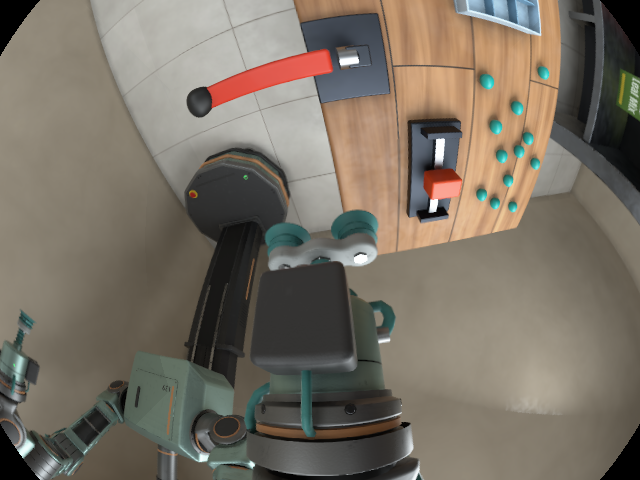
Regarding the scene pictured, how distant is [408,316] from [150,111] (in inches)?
69.08

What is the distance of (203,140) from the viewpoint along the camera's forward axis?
101.0cm

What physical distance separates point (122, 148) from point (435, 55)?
1366 millimetres

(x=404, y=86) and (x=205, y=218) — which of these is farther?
(x=205, y=218)

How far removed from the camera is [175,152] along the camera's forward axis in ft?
3.395

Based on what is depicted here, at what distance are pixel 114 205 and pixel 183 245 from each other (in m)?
0.574

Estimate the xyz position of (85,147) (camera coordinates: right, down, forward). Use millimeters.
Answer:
(-1077, -425, 541)

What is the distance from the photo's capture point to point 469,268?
3.517ft

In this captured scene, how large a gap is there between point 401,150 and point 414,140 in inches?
1.33

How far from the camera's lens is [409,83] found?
0.243 metres

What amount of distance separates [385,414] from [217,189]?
1080 millimetres

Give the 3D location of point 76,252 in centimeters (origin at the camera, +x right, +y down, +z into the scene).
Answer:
(-100.0, 5.1, 51.4)

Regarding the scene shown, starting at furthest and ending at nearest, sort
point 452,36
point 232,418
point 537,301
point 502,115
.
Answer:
point 537,301, point 232,418, point 502,115, point 452,36

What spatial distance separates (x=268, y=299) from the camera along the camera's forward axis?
0.233ft

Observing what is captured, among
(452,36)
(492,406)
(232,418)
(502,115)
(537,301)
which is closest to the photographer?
(452,36)

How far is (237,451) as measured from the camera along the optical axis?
0.269m

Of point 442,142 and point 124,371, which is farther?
point 124,371

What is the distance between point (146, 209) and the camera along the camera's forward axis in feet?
3.202

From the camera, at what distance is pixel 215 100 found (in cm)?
18.9

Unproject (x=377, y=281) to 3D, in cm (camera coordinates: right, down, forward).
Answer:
(31.4, 22.7, 117.5)

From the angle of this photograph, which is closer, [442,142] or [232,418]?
[442,142]

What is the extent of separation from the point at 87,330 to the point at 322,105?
1.126 metres

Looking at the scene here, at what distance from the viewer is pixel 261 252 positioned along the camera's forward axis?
152.2 centimetres
